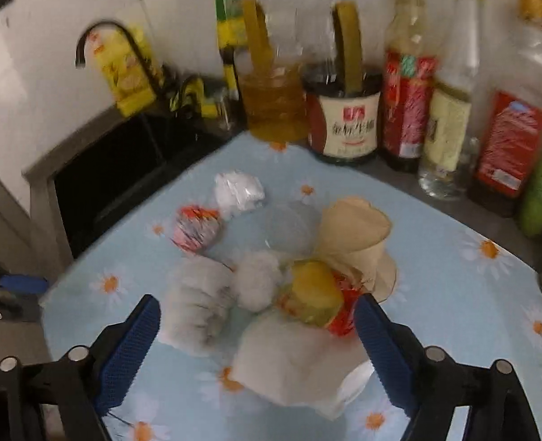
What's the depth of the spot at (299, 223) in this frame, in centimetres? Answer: 22.5 centimetres
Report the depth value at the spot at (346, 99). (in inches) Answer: 10.4 inches
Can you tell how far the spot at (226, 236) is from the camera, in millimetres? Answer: 293 millimetres
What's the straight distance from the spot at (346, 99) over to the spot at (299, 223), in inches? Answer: 5.8 inches
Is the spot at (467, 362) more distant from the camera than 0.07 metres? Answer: Yes
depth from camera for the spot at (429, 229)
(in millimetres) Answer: 251 millimetres
